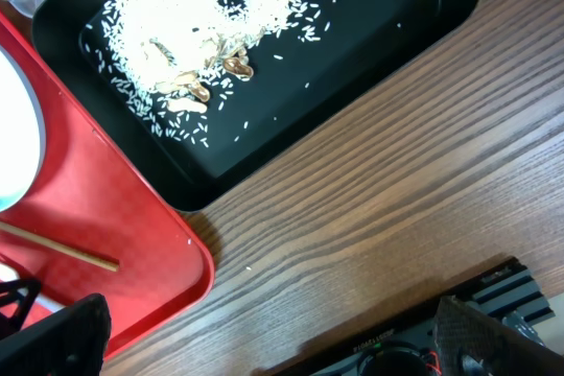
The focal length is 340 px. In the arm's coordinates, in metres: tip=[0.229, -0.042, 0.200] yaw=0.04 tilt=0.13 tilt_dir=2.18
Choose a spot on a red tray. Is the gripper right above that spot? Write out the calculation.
Red tray: pixel (90, 207)
Going straight down, the gripper lands at: (290, 151)
Gap right in the image ≈ -0.195 m
Gap up in the image ≈ -0.060 m
Image right, in the arm's axes = (cos(yaw), sin(yaw)) = (cos(0.04), sin(0.04)) = (0.999, 0.040)
Image up, in the arm's axes = (-sin(yaw), cos(yaw)) = (-0.040, 0.999)
Move = gap right × image right + gap up × image up = -0.195 × (0.999, 0.040) + (-0.060) × (-0.040, 0.999) = (-0.192, -0.068) m
Goal = tip + move = (0.229, -0.042) + (-0.192, -0.068) = (0.037, -0.110) m
Length of the move = √((-0.192)² + (-0.068)²) = 0.204 m
Lined up (within 0.02 m)? 0.204 ≥ 0.02, so no
